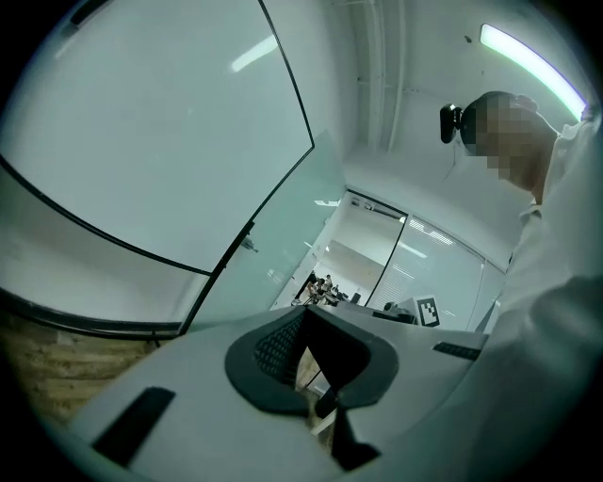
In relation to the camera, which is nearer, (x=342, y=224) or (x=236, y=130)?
(x=236, y=130)

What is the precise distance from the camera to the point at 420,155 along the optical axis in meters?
1.684

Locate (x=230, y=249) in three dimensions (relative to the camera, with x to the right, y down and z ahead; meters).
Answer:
(-0.333, 0.054, 0.621)

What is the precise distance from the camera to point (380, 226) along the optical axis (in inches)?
130.18

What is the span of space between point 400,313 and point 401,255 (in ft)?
4.944

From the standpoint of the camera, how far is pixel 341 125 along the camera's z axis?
4.819 ft

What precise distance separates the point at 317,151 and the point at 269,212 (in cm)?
76.0

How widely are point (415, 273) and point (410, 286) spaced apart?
6.10 inches

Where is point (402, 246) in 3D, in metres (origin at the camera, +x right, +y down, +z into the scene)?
(1.132, 0.088, 1.405)

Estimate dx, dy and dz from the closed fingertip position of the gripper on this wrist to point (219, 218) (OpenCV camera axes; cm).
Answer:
(-33.6, -13.1, 40.5)

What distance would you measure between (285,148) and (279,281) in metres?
1.335

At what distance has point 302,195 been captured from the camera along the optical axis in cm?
130.9

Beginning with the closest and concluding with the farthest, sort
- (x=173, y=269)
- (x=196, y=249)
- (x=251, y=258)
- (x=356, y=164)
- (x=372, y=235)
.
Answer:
(x=196, y=249), (x=173, y=269), (x=251, y=258), (x=356, y=164), (x=372, y=235)

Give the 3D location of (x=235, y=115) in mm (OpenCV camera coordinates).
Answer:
(-225, -416, 364)

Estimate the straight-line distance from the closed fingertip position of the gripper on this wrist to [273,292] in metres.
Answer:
1.581

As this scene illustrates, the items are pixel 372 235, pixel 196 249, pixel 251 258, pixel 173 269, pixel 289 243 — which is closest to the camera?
pixel 196 249

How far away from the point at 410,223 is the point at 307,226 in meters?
1.237

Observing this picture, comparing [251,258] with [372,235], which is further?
[372,235]

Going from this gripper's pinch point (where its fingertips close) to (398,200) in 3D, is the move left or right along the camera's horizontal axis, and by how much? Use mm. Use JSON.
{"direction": "right", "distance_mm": 1219}

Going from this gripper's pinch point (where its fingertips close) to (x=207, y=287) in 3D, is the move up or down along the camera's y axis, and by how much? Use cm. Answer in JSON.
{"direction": "down", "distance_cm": 18.7}

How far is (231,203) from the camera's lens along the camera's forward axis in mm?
532

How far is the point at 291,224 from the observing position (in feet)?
4.427

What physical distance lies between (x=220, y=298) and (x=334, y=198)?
1.662 metres

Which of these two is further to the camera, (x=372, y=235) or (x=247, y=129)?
(x=372, y=235)

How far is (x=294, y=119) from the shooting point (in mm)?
551

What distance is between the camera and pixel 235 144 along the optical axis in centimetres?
42.4

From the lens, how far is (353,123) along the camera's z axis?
1.694 m
